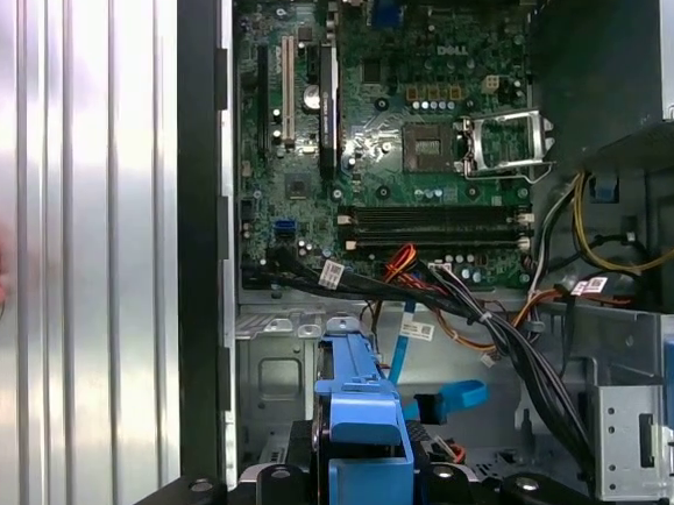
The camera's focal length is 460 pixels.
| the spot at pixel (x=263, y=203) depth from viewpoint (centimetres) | 38.3 |
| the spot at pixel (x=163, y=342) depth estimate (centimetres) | 39.8 |
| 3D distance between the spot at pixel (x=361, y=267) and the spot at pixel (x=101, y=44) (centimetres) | 30.1 |
